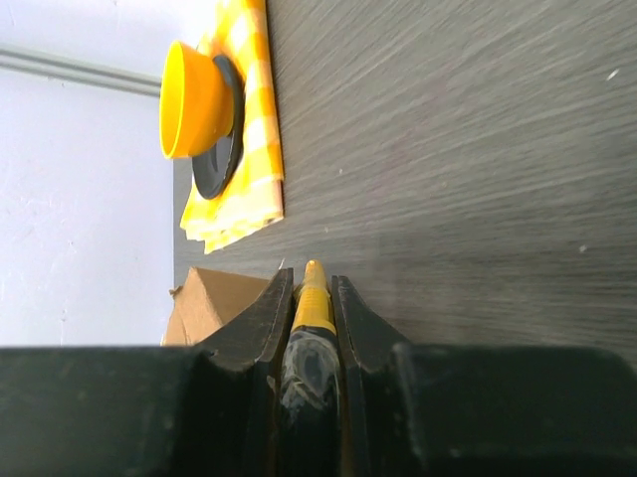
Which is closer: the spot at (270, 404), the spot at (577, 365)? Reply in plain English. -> The spot at (577, 365), it seems.
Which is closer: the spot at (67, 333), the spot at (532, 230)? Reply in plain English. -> The spot at (532, 230), it seems.
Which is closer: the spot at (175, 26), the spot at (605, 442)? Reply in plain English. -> The spot at (605, 442), it seems.
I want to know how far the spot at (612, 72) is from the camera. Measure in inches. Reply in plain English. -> The depth is 4.9 inches.
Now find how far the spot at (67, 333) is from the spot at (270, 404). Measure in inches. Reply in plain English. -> Approximately 28.9 inches.
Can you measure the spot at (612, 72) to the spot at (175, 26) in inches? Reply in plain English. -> About 23.6 inches apart.
